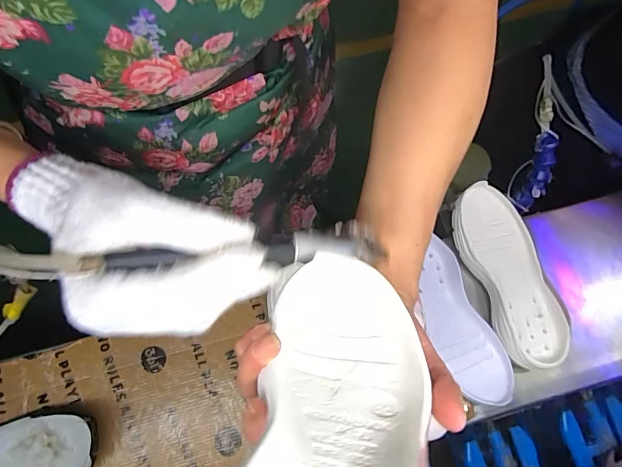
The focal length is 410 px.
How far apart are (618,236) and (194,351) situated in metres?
0.615

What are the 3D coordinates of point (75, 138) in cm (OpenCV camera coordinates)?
(-19.6, -7.9, 32.7)

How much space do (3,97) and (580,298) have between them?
728mm

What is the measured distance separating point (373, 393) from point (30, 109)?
0.344m

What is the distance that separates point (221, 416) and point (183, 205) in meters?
0.385

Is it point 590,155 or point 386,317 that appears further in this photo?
point 590,155

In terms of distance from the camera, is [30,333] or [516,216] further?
[516,216]

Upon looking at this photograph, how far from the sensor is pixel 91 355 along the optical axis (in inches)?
19.85

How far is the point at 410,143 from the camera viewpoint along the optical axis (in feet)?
0.979

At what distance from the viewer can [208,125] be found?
1.085 ft

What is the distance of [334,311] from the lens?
0.273 m

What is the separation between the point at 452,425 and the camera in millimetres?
201

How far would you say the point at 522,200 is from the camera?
588 mm

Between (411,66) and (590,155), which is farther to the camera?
(590,155)

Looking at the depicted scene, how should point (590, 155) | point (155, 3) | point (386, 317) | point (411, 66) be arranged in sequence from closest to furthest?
point (155, 3) < point (386, 317) < point (411, 66) < point (590, 155)

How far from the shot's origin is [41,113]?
32.1 cm

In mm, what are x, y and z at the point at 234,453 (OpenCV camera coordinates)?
(-96, 271, 491)

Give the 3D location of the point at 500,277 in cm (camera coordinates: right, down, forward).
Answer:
(24.0, 5.8, 56.7)

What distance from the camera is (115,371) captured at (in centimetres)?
50.2

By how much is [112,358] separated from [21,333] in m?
0.128

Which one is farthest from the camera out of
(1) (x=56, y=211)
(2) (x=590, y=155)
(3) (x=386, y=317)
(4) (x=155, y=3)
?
(2) (x=590, y=155)

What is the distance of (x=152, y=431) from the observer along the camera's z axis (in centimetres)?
48.6

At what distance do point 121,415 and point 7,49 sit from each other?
1.455ft
